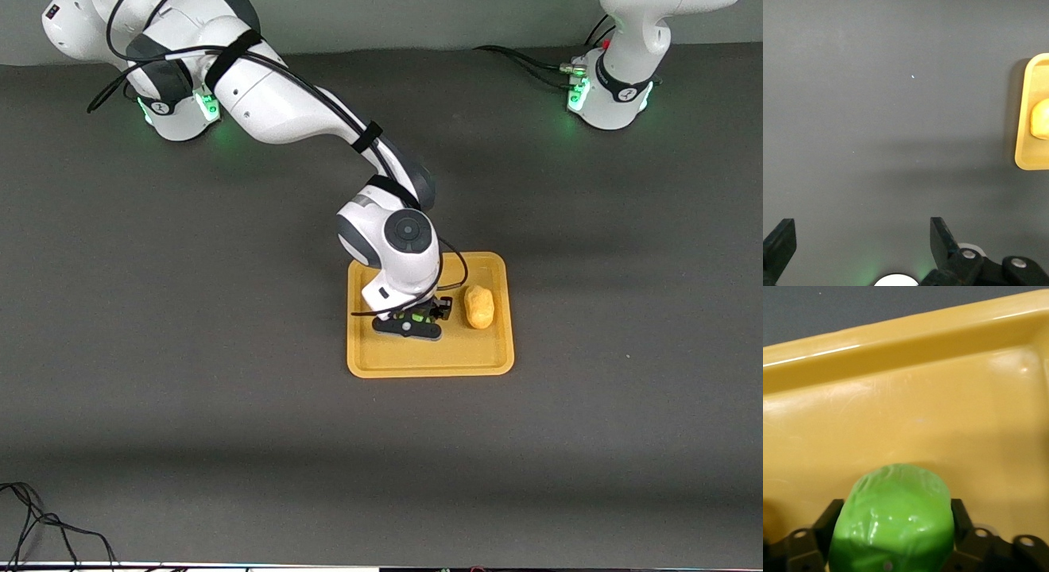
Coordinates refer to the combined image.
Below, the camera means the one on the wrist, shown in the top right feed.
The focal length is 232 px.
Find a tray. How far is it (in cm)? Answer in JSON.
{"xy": [1028, 161], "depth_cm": 56.4}
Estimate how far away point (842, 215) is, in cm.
62.4
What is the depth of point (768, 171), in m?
0.591
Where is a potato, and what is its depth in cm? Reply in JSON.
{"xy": [1047, 118], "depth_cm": 50.5}
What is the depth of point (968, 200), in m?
0.609
